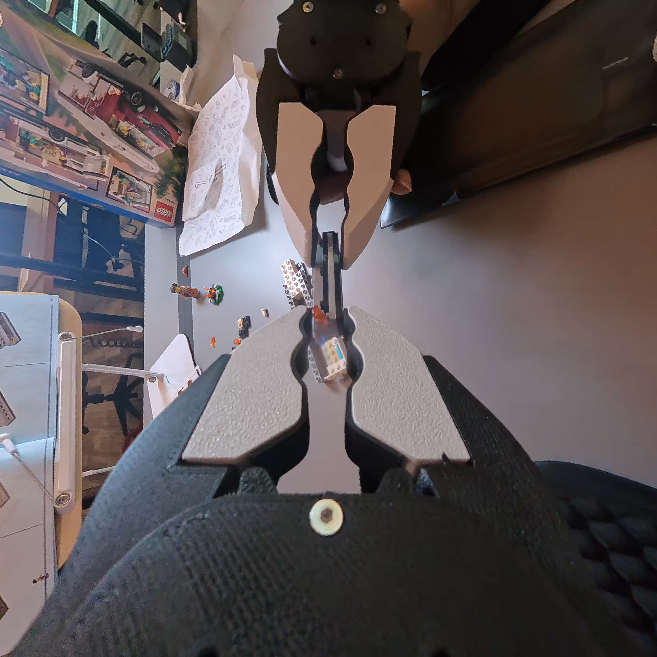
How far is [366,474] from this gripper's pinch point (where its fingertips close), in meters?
0.19

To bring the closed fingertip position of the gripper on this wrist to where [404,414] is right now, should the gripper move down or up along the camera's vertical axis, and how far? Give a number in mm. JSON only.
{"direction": "down", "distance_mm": 32}

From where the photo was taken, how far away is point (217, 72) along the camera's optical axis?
1.667 ft

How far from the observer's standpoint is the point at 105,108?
1.452ft

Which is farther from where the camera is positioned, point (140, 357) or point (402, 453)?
point (140, 357)

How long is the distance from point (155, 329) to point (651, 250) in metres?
0.68

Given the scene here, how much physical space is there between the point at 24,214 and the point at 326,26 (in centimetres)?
272.2

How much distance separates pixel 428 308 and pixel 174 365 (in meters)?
0.45

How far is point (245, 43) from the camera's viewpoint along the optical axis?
46.0 cm

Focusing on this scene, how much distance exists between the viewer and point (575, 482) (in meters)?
0.17

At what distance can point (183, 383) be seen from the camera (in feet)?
1.54

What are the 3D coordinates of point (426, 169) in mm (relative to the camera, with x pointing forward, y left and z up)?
(245, -87, 141)

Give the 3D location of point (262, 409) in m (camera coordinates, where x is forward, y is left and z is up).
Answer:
(0.075, 0.018, -0.022)

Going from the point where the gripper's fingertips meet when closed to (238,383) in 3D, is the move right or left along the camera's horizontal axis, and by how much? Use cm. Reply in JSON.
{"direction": "left", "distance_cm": 2.7}

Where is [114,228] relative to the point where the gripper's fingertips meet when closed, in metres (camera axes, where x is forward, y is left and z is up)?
(1.788, 1.502, 0.690)

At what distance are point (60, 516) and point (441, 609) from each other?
17.03 inches

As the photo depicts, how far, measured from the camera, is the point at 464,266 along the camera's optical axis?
23.1cm

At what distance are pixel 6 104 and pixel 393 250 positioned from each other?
0.55 metres

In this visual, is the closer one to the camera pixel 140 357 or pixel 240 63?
pixel 240 63

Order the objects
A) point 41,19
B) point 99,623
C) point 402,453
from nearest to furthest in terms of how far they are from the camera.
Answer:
point 99,623, point 402,453, point 41,19

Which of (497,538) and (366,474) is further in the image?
(366,474)

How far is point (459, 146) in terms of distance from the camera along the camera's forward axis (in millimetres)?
229

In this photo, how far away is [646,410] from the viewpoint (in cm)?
16.4

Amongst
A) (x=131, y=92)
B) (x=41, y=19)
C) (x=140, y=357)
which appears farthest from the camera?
(x=140, y=357)

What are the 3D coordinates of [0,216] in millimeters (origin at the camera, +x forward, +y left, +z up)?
(1768, 2101, 719)

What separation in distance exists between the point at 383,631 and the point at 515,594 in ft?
0.07

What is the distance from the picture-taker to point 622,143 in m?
0.18
